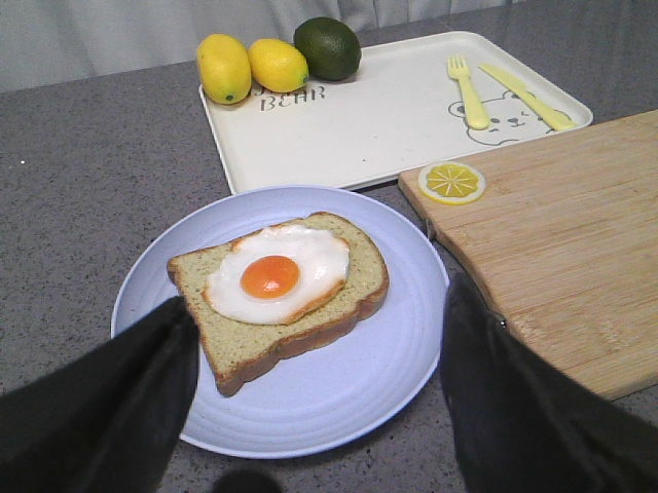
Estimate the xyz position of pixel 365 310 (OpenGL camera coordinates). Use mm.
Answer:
(25, -60, -347)

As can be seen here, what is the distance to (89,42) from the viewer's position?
2.090ft

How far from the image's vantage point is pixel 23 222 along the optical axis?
0.456 m

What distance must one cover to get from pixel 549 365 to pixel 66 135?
0.593m

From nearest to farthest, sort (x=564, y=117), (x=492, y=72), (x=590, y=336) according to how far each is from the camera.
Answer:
(x=590, y=336) < (x=564, y=117) < (x=492, y=72)

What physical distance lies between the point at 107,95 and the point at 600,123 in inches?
22.43

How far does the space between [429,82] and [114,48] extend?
1.319 ft

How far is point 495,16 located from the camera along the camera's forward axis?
30.16 inches

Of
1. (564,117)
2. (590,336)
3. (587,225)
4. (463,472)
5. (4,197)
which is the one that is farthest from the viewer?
(564,117)

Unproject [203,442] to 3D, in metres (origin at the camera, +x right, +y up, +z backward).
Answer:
(-0.068, -0.117, -0.272)

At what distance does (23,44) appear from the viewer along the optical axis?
61.2 centimetres

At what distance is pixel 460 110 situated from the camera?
0.558m

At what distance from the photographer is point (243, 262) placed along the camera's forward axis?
0.360 metres

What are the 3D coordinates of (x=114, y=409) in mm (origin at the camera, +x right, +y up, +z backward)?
(-32, -28, -77)

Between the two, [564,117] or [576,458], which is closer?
[576,458]

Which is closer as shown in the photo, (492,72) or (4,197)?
(4,197)

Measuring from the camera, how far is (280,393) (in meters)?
0.315

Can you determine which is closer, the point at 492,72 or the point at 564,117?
the point at 564,117

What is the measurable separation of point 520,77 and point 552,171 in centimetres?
20.4

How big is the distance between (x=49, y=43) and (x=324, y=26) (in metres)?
0.338

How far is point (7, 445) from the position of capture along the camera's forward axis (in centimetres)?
6.1

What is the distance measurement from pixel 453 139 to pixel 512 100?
10.7cm

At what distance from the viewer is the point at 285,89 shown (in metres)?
0.590
